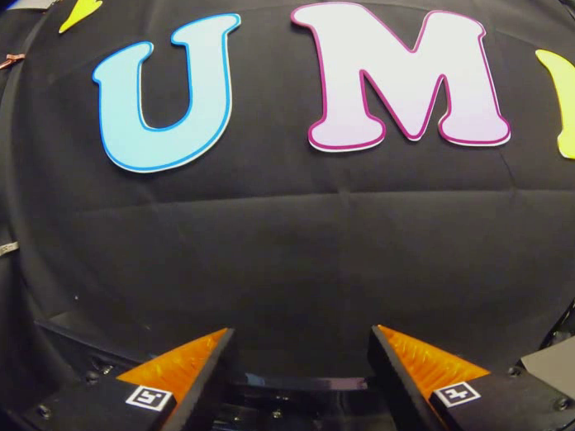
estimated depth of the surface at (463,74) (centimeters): 31.7
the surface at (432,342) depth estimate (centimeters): 45.8
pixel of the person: no person in view
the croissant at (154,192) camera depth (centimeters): not in frame
